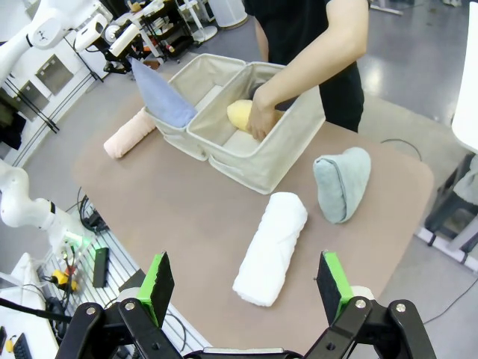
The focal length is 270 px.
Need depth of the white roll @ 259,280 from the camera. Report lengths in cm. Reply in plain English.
From the lens, the white roll @ 259,280 is about 46.3 cm away.
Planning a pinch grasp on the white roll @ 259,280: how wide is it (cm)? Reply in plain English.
The physical width of the white roll @ 259,280 comes out to 7.9 cm.
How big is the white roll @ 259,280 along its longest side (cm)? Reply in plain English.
At full length, the white roll @ 259,280 measures close to 21.9 cm.
